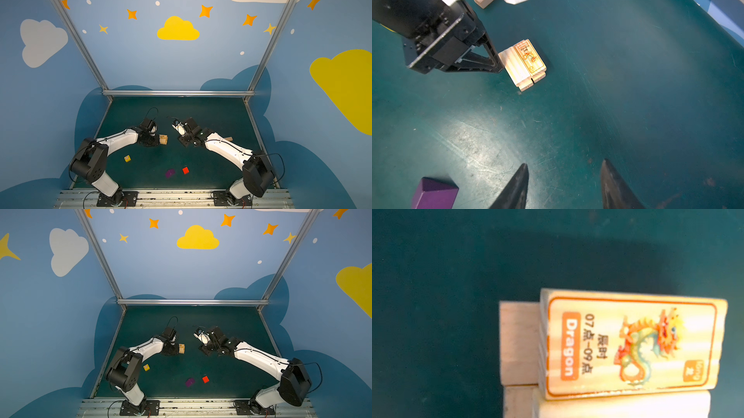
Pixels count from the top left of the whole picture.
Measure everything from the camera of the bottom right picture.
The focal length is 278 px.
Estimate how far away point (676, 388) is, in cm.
9.1
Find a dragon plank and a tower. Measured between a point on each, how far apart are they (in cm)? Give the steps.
Dragon plank: at (632, 344), depth ≈ 8.3 cm
Tower: at (606, 383), depth ≈ 8.3 cm
Gap in the image plane ≈ 1.3 cm
Depth gap = 8.3 − 8.3 = 0.0 cm
Straight-line distance = √(gap in the image plane² + depth gap²) = √(1.3² + 0.0²) = 1.3 cm
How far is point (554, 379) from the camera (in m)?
0.08
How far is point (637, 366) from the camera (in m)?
0.09
